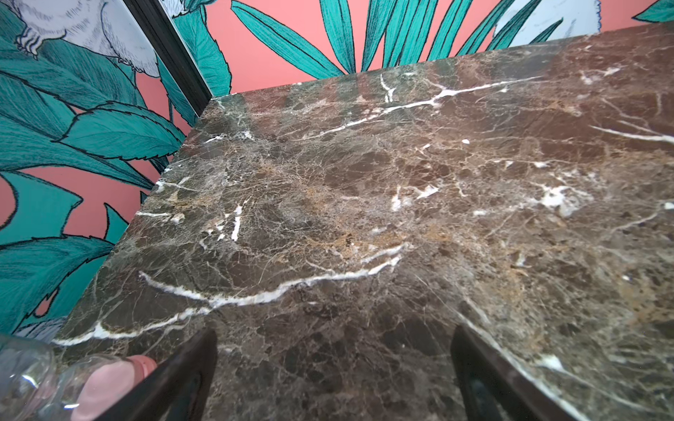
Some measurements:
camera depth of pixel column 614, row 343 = 13.4 cm
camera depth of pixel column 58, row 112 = 23.4 cm
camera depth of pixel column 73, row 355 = 17.8 cm
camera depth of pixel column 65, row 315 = 23.5 cm
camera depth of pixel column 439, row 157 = 23.1 cm
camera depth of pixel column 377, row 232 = 19.6 cm
